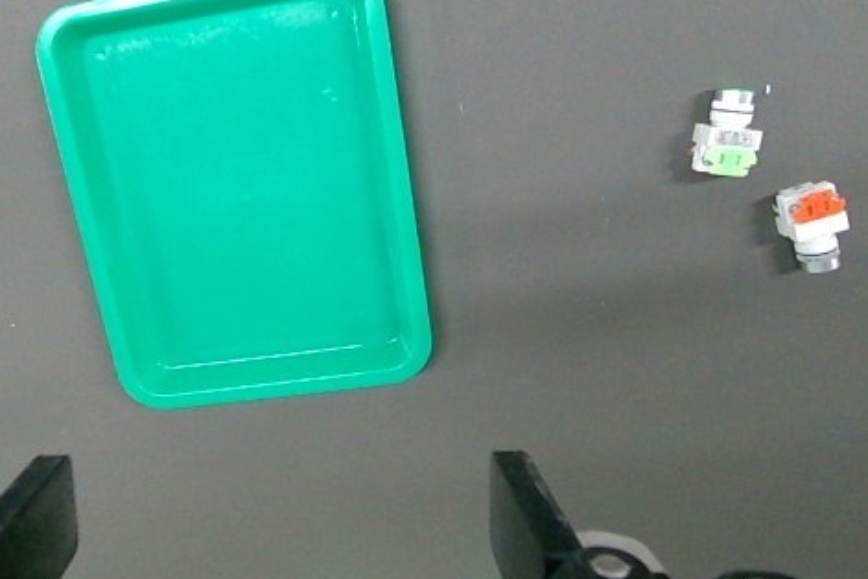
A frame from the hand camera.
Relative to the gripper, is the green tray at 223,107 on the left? Yes
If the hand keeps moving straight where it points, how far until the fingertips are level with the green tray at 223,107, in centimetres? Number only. 41.3
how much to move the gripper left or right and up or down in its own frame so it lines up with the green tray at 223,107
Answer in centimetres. left by 7.4, up by 12.4
